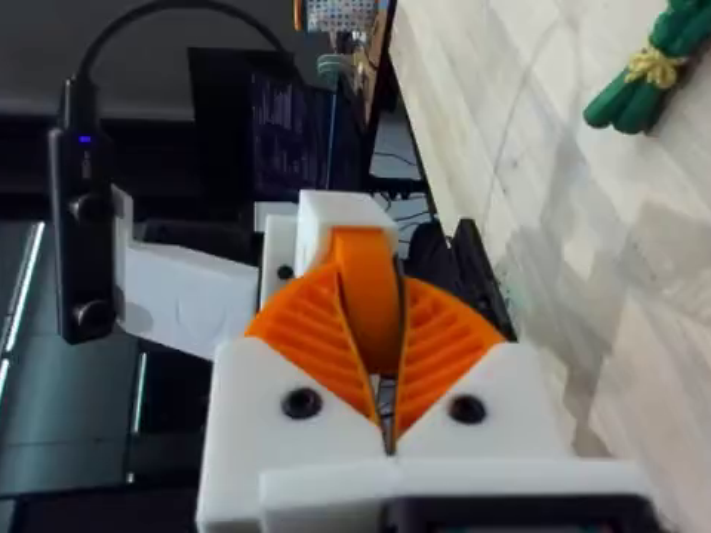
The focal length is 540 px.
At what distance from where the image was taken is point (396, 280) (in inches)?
6.53

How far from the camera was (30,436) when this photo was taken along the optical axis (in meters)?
3.75

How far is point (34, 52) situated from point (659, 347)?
348.1 cm

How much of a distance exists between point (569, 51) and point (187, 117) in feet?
10.63

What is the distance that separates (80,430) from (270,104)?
3488 millimetres

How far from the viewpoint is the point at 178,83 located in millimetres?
3126

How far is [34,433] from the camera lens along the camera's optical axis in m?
3.77

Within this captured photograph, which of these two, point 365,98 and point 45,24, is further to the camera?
point 45,24

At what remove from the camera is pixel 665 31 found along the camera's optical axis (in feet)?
0.73

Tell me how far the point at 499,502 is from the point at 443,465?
0.01 meters

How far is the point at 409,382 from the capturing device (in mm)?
130

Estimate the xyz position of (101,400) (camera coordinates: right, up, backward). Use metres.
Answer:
(-1.819, -0.963, -3.996)

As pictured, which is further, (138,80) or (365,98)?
(138,80)

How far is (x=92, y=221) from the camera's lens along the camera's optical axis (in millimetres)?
299

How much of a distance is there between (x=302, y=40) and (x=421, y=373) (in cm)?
289.0

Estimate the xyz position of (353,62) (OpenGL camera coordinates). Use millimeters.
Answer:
(-6, 613, -1619)

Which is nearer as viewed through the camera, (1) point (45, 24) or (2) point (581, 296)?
(2) point (581, 296)

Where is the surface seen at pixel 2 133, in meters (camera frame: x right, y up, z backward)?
(-1.966, 0.742, -3.105)

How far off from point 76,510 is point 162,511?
242mm

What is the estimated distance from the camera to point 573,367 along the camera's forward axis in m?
0.33

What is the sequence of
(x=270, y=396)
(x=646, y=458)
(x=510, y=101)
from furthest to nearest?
(x=510, y=101) > (x=646, y=458) > (x=270, y=396)

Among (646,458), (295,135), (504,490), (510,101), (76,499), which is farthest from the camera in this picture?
(76,499)

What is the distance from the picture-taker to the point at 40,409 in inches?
153.06
